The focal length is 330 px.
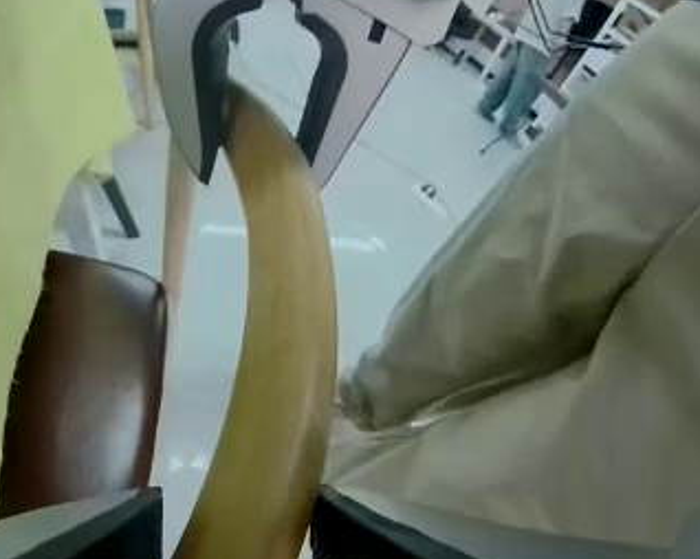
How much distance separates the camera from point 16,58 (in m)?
0.132

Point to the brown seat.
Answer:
(84, 388)

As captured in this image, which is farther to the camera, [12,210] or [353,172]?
[353,172]

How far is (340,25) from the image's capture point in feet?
0.413

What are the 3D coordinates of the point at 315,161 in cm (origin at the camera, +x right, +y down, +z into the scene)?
(-1.5, -5.8, 16.4)

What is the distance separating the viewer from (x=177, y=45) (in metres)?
0.115

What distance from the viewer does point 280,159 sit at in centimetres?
12.7

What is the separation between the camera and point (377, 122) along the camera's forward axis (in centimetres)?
197.0

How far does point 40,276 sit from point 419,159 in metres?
1.905

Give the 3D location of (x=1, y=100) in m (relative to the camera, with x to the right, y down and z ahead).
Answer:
(-0.200, -0.127, 0.123)

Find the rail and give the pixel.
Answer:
[271,313]

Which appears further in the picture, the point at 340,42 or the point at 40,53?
the point at 40,53

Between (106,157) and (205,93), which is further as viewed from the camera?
(106,157)

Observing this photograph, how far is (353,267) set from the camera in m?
1.199

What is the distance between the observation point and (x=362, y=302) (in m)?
1.126

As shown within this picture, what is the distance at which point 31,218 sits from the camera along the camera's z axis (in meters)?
0.179

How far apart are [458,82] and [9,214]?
4194mm

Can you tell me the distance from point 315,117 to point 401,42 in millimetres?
49

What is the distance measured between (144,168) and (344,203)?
78.3cm
